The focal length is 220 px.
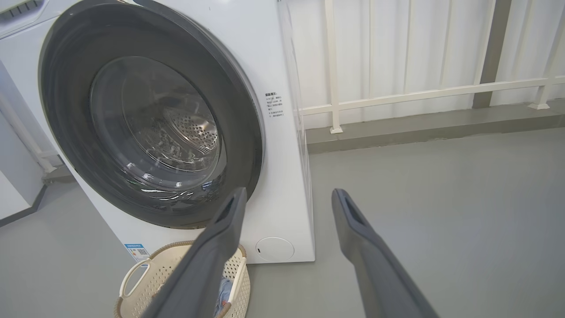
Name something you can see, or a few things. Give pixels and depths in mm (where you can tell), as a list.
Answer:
- door (66,115): 441 mm
- basket (133,283)
- white railing (419,93): 1142 mm

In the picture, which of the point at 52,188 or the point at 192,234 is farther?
the point at 52,188

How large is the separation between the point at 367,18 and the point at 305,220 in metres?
1.025

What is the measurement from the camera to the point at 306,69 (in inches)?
45.51

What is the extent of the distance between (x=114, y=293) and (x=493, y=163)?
1431 mm

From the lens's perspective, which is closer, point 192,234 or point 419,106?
point 192,234

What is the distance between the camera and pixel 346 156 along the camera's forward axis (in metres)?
1.162

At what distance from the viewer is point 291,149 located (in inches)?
17.74

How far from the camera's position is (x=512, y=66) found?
41.01 inches

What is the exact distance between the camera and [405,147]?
112.5cm

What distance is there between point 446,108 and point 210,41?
4.666 feet

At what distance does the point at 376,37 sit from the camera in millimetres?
1080

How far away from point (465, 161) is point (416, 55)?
571 millimetres

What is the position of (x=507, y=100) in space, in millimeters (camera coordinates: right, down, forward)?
(1269, -314, 1180)

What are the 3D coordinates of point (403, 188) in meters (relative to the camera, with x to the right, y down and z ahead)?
(0.466, 0.125, 0.840)

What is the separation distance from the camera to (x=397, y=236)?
0.648 metres

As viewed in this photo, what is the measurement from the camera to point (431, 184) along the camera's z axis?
0.827m

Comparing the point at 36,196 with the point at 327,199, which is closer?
the point at 327,199
